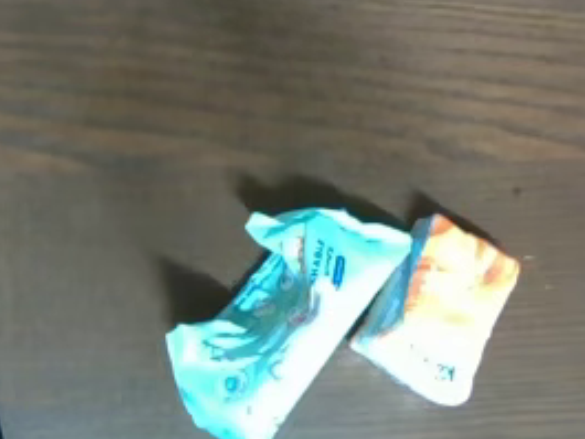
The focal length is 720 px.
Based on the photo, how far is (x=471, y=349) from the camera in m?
0.323

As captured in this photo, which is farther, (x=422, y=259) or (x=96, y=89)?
(x=96, y=89)

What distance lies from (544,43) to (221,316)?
239 millimetres

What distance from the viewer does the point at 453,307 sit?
323 mm

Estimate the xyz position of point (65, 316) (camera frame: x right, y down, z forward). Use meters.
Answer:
(-0.100, 0.043, 0.329)

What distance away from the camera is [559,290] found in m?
0.367

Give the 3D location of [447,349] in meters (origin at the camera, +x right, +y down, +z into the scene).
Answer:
(0.069, 0.058, 0.319)

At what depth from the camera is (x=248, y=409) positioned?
0.965 ft

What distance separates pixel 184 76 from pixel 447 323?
0.176 metres

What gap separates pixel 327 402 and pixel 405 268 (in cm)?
7.2

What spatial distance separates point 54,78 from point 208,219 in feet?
0.333

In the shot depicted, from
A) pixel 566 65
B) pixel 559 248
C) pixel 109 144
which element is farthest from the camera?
pixel 566 65

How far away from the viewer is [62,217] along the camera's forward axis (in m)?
0.338

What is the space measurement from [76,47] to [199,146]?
7.8 centimetres

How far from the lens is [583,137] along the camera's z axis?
38.9 centimetres

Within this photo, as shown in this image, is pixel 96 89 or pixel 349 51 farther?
pixel 349 51

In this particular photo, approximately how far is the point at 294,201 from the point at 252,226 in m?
0.048

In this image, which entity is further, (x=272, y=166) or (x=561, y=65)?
(x=561, y=65)

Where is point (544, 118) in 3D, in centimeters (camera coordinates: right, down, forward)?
(14.0, -5.6, 38.7)

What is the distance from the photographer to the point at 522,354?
357 millimetres

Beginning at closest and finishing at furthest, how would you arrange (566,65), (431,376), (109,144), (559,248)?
(431,376)
(109,144)
(559,248)
(566,65)

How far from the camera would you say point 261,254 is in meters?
0.348

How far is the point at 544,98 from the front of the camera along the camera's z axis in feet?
1.278
